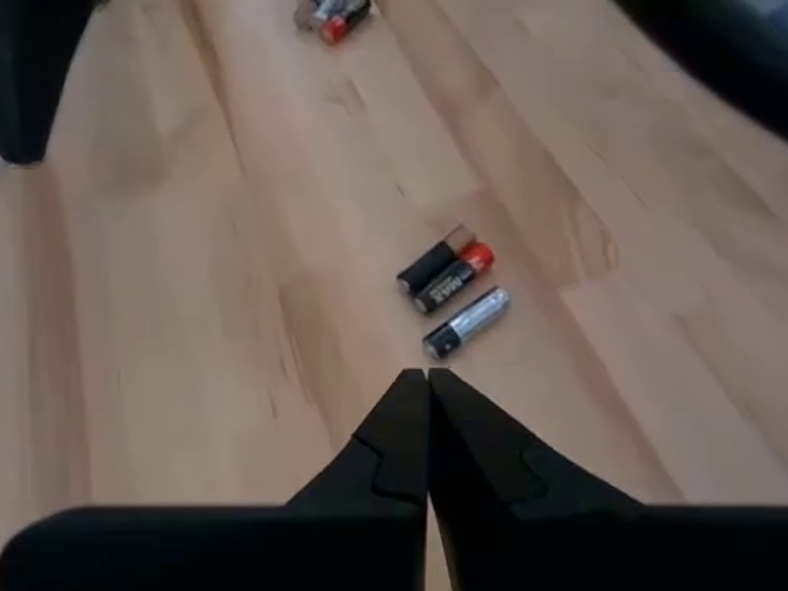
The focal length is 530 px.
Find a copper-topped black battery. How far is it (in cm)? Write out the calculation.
Location: (426, 270)
Edge pixels: (401, 290), (468, 232)
Span in pixels = √((468 − 401)² + (290 − 232)²) = 89 px
Real span ≈ 4.9 cm
Depth = focal length × real span ÷ span in pixels = 530 × 4.9 ÷ 89 = 29.2 cm
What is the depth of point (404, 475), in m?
0.064
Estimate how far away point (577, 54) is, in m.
0.373
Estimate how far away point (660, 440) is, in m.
0.243
